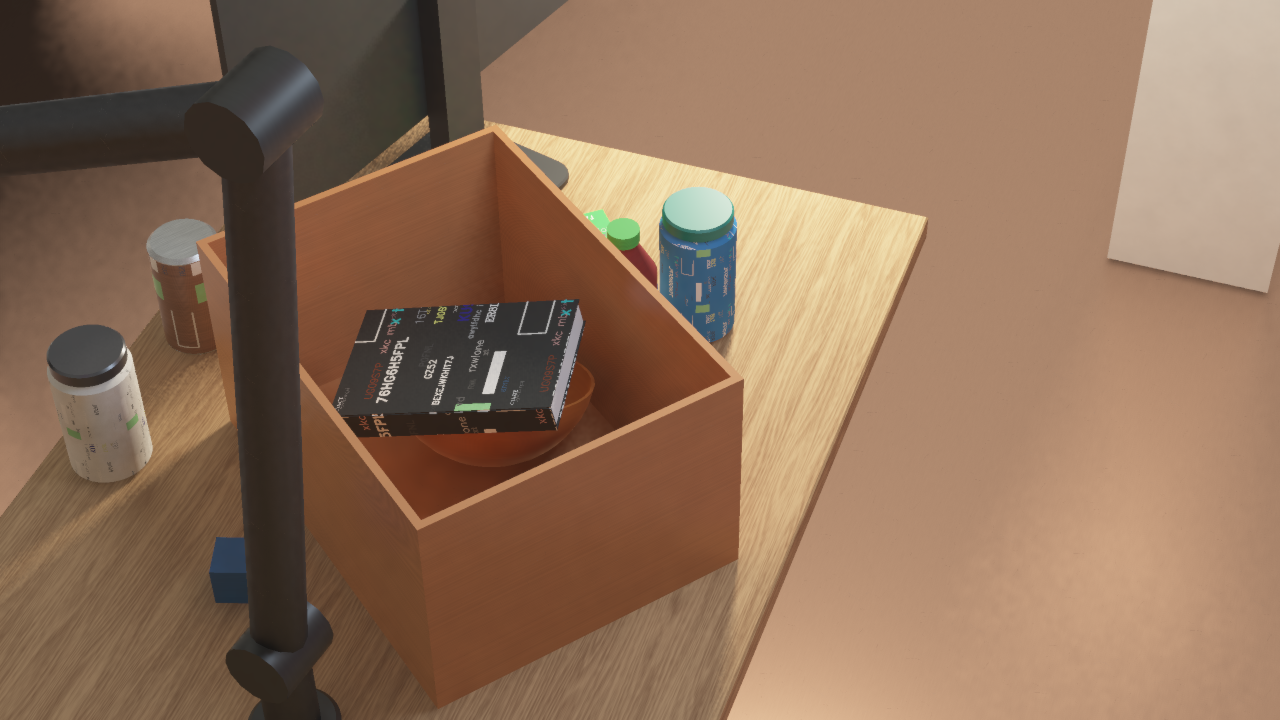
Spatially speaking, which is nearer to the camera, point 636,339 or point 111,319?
point 636,339

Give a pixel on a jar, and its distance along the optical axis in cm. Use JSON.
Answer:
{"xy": [699, 258], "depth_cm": 207.8}

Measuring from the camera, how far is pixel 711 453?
1847 millimetres

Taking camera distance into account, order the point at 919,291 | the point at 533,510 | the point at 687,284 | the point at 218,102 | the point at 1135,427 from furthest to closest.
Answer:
the point at 919,291 → the point at 1135,427 → the point at 687,284 → the point at 533,510 → the point at 218,102

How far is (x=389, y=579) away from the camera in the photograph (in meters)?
1.820

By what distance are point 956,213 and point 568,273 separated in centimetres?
164.4

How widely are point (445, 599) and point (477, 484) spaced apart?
0.892ft

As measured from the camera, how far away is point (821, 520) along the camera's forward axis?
10.133ft

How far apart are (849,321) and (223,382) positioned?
1.976 ft

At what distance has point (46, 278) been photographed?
3.468 metres

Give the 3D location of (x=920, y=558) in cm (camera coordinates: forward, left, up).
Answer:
(303.7, -38.0, -26.9)

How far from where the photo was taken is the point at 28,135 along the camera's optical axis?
54.39 inches

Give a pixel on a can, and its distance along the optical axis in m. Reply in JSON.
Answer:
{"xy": [181, 285], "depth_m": 2.090}

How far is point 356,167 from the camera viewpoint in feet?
7.027

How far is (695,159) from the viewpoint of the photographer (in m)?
3.665

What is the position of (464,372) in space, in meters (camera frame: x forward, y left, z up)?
(1.914, 0.150, -0.011)

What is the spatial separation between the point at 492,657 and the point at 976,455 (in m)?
1.461

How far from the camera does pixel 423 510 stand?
6.574 ft

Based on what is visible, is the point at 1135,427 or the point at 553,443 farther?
the point at 1135,427
